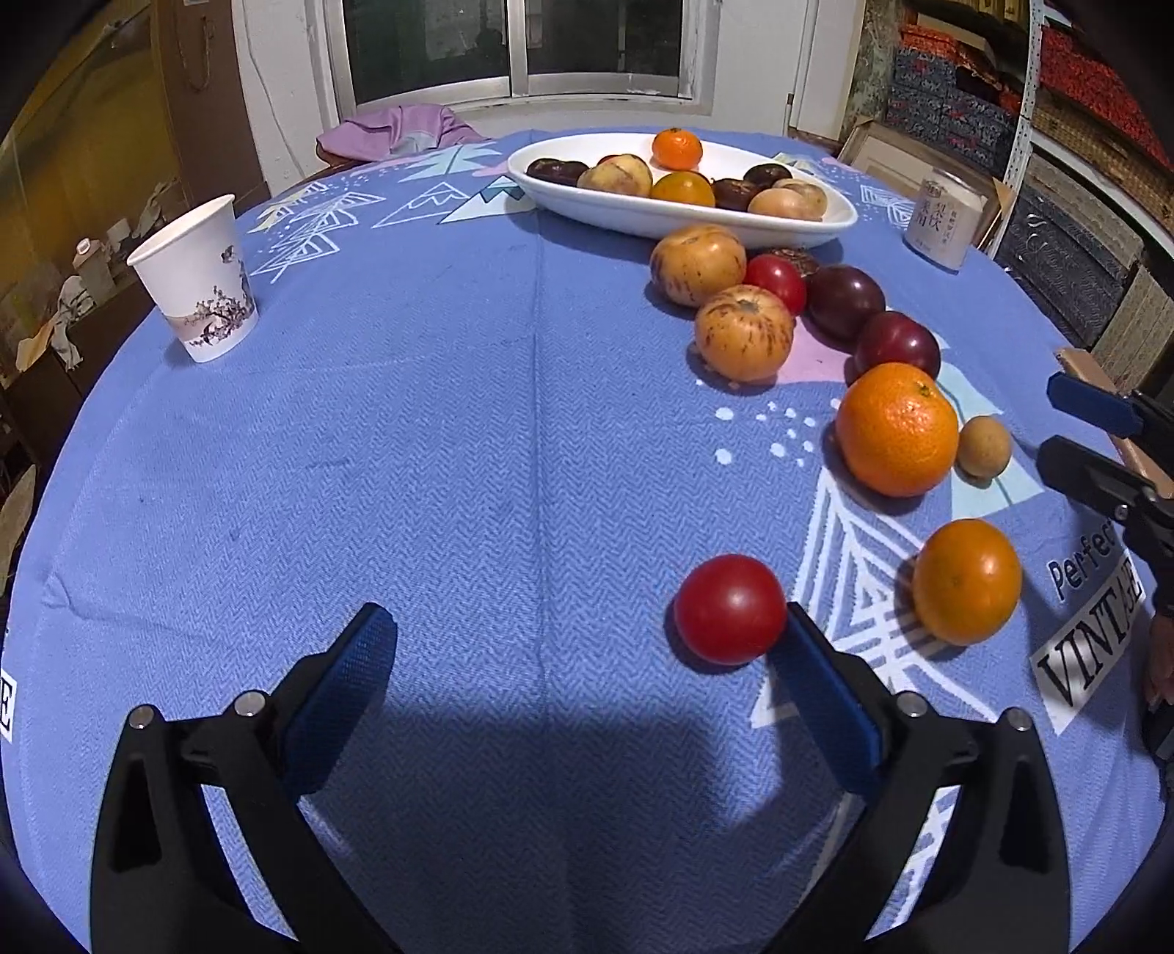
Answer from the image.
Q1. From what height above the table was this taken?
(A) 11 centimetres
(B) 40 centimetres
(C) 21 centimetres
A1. (A)

